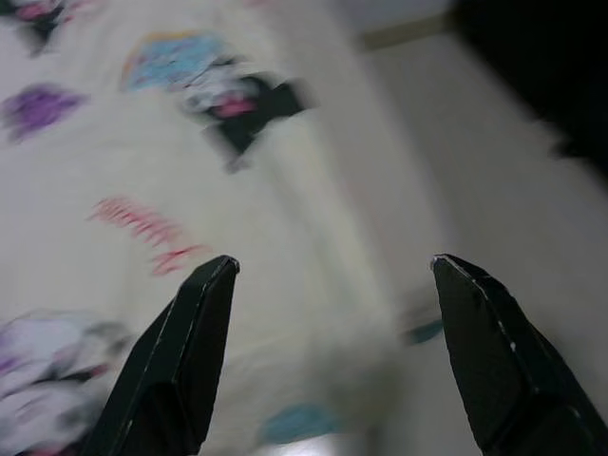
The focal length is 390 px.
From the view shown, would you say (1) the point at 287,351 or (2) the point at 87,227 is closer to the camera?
(1) the point at 287,351

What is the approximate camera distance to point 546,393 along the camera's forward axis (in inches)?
2.56

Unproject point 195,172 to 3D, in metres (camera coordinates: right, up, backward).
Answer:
(-0.123, 0.060, -0.430)

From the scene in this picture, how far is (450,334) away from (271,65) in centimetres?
51.0

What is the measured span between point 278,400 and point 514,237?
0.705 m

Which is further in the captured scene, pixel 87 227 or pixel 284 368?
pixel 87 227

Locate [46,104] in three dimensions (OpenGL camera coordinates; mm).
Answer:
(-351, 164, -525)

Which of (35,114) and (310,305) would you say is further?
(35,114)

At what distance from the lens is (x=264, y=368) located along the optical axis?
1.108 ft

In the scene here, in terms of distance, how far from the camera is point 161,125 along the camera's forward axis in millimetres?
478

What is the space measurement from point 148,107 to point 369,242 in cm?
33.4

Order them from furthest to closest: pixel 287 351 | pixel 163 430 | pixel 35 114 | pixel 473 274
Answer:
pixel 35 114
pixel 287 351
pixel 473 274
pixel 163 430

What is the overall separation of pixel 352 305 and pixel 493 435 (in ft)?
0.906

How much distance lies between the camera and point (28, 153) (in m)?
0.470

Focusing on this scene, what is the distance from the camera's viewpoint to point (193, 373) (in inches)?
3.00

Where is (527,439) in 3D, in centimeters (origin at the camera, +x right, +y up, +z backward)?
(3.9, -3.8, -6.9)

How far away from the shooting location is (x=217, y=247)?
0.376 m

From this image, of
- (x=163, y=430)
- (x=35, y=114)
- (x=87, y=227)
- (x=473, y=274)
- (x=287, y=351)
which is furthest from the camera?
(x=35, y=114)

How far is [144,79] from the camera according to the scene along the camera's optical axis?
53.5cm

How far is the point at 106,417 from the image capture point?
0.062 metres

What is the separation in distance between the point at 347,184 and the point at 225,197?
12.8 cm

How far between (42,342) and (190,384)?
0.344m

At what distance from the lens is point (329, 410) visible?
14.37 inches
